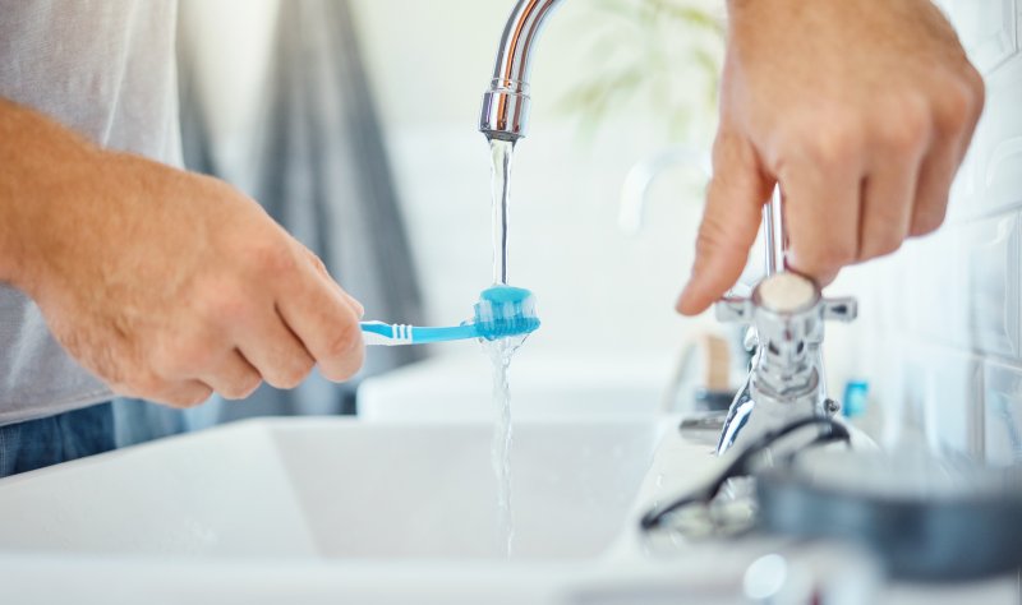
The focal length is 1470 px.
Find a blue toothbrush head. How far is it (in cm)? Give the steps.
Pixel: (505, 313)
Edge pixels: (475, 317), (534, 308)
Apparent size = sqrt((534 - 475)^2 + (317 - 308)^2) = 60 px
Actual size ≈ 2.8 cm
Depth = focal length * actual size / apparent size = 1470 * 2.8 / 60 = 68.6 cm
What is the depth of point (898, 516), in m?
0.424
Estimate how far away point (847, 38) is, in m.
0.586
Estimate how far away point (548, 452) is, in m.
0.812
